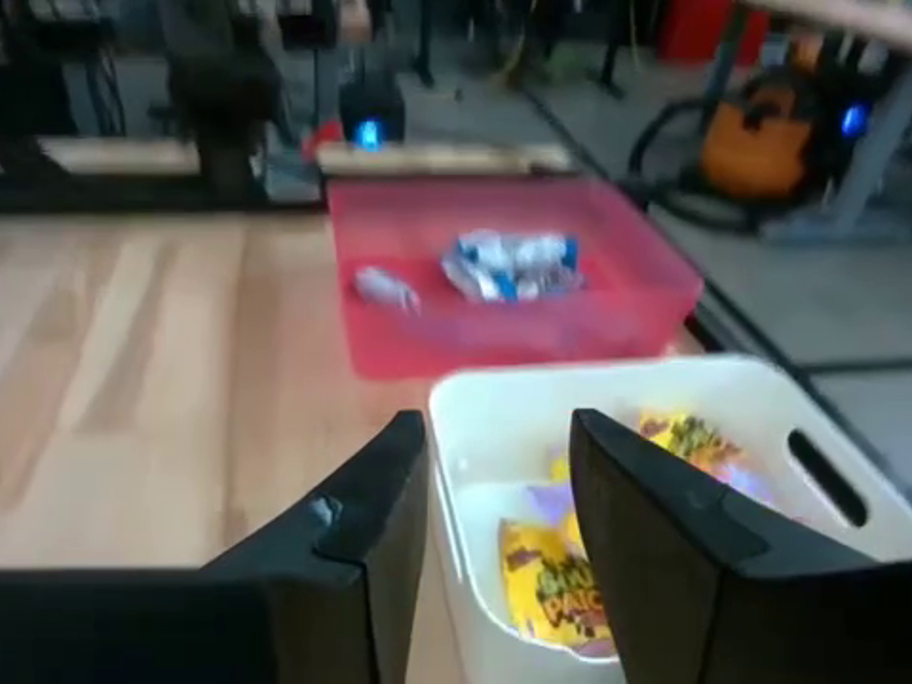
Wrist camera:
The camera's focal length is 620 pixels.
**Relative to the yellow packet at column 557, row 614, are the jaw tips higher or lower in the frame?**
Higher

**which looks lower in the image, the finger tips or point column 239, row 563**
Point column 239, row 563

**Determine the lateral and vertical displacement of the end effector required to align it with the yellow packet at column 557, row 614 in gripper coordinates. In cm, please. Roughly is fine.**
Right 4 centimeters and down 15 centimeters

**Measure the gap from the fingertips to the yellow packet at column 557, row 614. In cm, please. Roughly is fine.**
Roughly 20 centimeters

